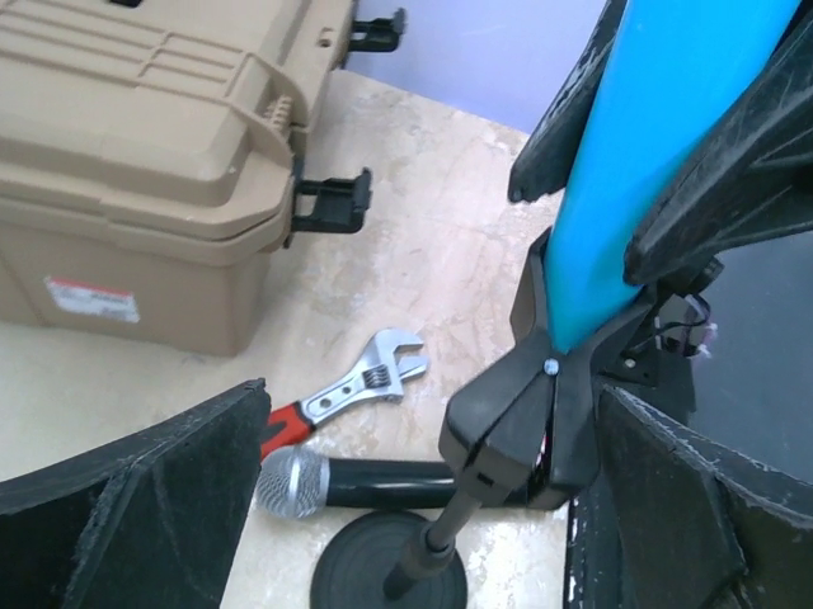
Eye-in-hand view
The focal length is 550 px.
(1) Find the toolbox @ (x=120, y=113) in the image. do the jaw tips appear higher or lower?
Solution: lower
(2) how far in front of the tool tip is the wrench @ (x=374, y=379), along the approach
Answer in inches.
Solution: 7.3 in
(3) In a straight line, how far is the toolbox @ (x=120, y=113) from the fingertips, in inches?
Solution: 10.3 in
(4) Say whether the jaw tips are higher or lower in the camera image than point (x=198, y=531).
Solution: higher
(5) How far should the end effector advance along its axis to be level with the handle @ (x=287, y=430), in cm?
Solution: 12.9 cm
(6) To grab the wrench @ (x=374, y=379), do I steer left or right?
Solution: left
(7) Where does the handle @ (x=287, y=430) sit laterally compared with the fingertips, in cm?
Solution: 12.7 cm left
